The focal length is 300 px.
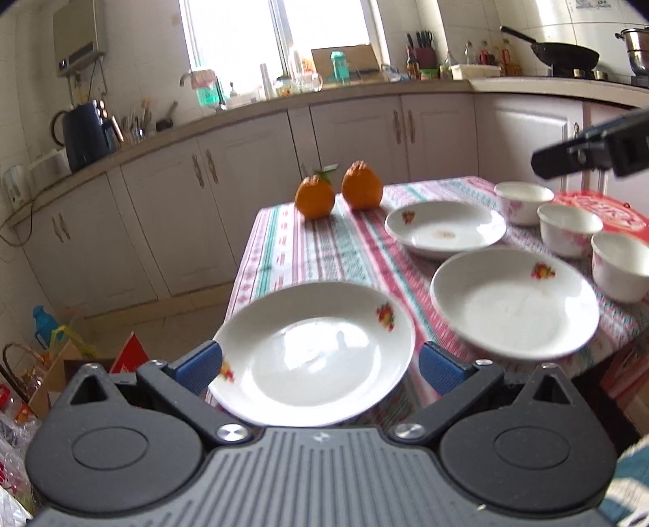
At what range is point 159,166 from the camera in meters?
1.06

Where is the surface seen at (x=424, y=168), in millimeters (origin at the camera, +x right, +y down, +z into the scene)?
(456, -461, 1233)

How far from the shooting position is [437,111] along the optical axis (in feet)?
3.63

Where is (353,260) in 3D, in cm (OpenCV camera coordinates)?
(4.5, -1.7, 42.0)

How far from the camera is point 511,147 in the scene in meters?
0.97

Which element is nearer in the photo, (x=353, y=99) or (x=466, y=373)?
(x=466, y=373)

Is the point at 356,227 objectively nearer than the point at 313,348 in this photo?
No

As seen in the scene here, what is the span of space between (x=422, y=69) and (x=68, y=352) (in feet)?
6.69

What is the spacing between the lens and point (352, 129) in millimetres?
1115

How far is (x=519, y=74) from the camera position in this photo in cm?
112.6

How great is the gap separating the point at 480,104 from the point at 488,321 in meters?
1.24

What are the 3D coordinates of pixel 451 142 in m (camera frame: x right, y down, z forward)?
(0.586, -0.584, 1.181)

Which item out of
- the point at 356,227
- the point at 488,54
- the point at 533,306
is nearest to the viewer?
the point at 533,306

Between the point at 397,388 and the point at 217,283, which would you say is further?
the point at 217,283

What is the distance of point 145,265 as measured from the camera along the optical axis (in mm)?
1256

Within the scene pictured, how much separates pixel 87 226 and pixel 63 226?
169mm

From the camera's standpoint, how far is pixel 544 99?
679 millimetres

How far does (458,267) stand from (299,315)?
18.2 cm

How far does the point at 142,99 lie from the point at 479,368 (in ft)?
6.09

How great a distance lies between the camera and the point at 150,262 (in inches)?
49.38

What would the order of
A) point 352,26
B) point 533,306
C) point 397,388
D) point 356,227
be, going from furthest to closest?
point 352,26 → point 356,227 → point 533,306 → point 397,388

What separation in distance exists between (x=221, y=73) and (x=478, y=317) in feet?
5.79

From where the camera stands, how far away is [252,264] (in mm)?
459
